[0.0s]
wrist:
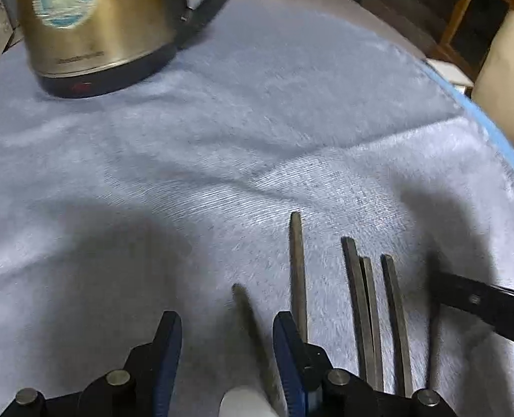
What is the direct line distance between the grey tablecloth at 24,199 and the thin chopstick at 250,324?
174 mm.
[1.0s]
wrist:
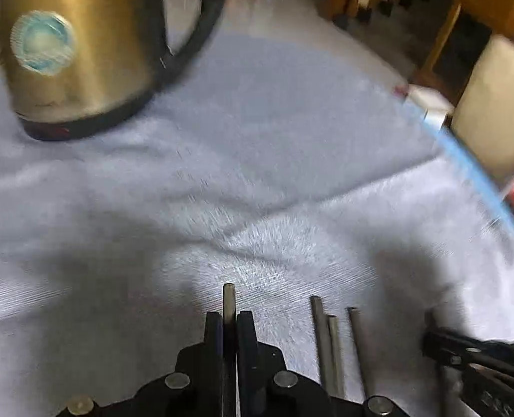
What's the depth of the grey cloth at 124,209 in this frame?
205 mm.
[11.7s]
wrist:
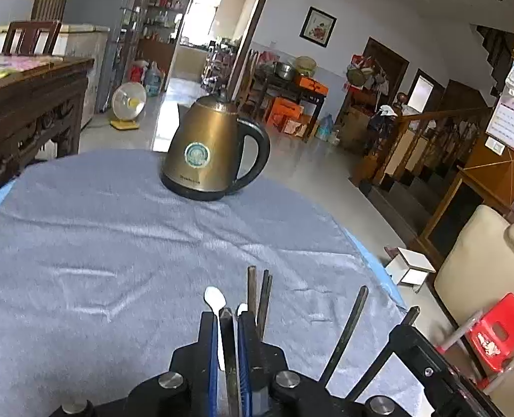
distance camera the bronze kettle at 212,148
609 mm.
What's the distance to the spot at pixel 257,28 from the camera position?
4107 mm.
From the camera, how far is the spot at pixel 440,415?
95 mm.
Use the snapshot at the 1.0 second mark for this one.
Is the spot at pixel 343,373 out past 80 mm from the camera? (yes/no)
Yes.
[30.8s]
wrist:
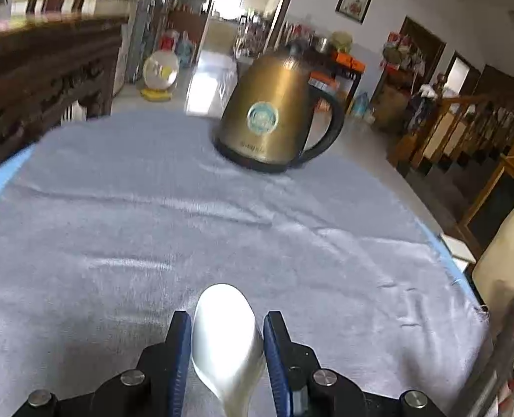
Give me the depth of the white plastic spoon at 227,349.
109 mm.
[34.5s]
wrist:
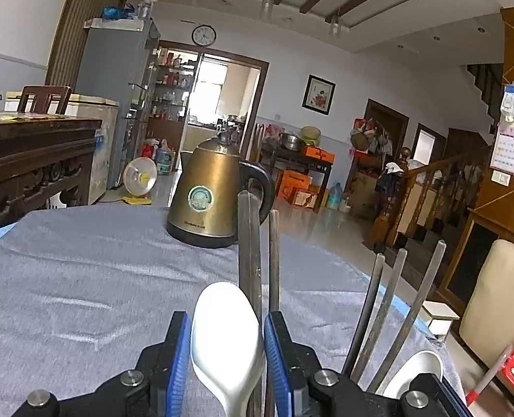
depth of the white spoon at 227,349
110 mm.
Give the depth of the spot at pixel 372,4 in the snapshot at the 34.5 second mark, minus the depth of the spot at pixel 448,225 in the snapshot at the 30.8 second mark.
593 mm.
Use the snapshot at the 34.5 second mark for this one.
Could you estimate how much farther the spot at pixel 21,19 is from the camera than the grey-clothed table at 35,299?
993 mm.
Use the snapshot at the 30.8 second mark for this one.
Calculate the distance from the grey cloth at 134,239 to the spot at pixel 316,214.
292 mm.
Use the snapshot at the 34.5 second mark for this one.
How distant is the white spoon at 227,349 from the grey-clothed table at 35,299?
337 mm.
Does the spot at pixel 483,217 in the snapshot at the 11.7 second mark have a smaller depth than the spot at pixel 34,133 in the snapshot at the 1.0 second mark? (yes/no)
No.
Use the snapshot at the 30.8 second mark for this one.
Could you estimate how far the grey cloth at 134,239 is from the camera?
325 mm.
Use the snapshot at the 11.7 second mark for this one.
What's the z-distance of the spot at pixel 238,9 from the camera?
4089 mm.
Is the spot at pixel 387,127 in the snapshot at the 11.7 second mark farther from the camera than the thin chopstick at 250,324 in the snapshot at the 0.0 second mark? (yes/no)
Yes.
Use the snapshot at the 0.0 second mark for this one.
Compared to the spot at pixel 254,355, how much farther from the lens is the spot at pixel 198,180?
51 mm.
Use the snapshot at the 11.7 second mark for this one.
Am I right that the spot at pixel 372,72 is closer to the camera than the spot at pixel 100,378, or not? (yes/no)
No.
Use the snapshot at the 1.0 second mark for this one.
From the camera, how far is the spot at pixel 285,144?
277 mm.
